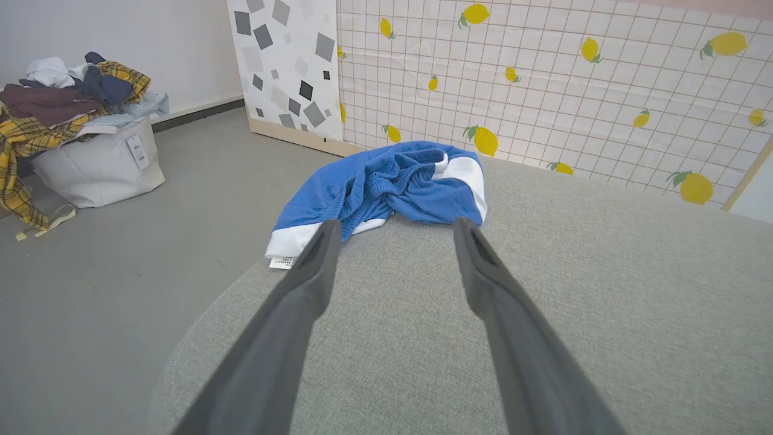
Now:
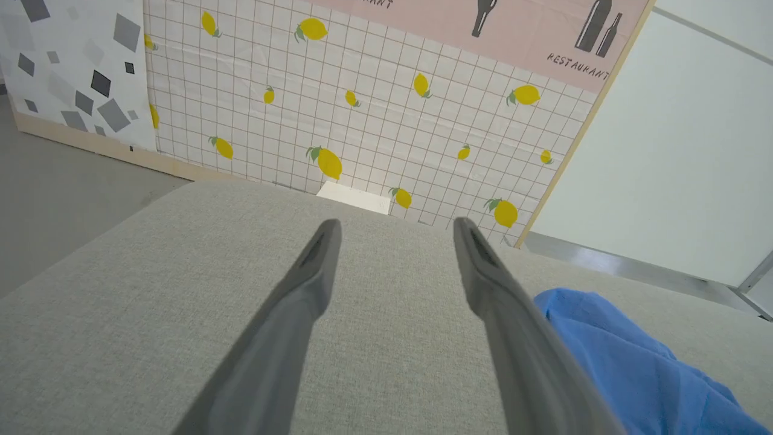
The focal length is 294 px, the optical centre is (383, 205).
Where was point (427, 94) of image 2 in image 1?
[597, 58]
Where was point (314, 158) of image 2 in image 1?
[470, 137]
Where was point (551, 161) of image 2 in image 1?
[764, 122]
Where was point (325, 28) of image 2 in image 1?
[487, 10]
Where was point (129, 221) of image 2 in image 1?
hidden
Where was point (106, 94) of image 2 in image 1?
[309, 98]
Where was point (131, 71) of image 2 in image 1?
[328, 77]
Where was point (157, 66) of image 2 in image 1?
[346, 70]
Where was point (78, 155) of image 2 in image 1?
[288, 147]
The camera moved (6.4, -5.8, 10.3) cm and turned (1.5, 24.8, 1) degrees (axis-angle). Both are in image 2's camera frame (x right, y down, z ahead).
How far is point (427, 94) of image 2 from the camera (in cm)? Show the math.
In image 1: (597, 58)
Lens distortion: too large to triangulate
Depth ≈ 79.9 cm
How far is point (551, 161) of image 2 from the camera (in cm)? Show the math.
In image 1: (764, 122)
Lens distortion: too large to triangulate
Depth ≈ 84.8 cm
